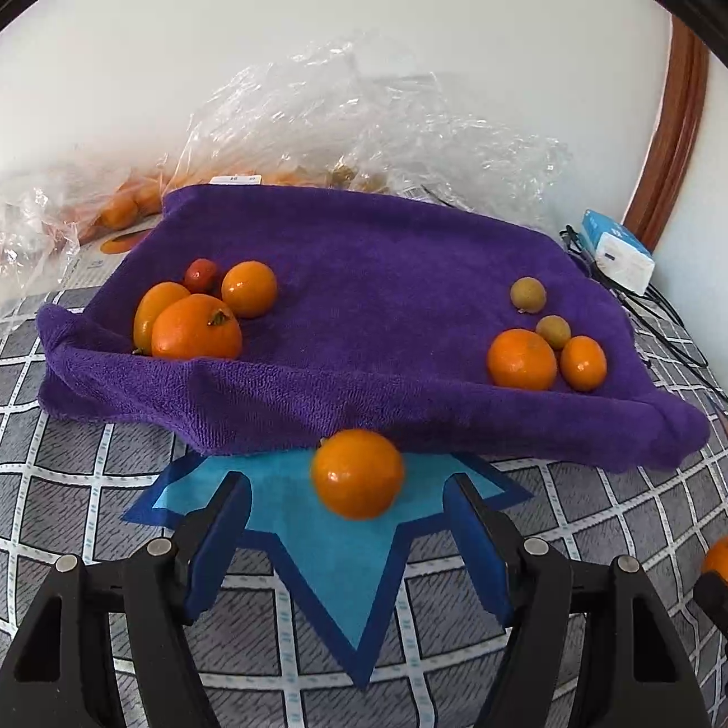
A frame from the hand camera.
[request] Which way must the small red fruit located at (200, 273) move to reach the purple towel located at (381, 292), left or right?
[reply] right
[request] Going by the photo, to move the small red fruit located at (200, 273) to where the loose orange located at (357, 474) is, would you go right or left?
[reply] right
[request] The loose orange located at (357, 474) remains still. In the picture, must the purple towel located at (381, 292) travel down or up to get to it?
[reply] down
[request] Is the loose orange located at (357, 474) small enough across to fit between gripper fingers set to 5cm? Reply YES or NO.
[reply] YES
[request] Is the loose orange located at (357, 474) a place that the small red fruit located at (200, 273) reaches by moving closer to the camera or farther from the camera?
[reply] closer
